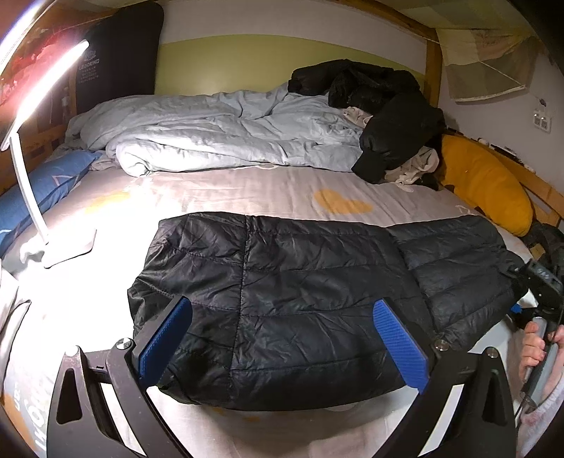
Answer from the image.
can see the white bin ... 0
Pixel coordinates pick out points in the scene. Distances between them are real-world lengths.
Euclidean distance the point at (346,128) to the point at (232,250) ... 72.8 centimetres
pixel of the crumpled light blue duvet ... (229,137)
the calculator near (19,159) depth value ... no calculator visible
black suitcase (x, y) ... can't see any black suitcase
closer: the point at (237,268) or the pale grey bed sheet near (246,190) ... the point at (237,268)
Distance (the point at (295,140), the point at (287,80)) ... 39.8 centimetres
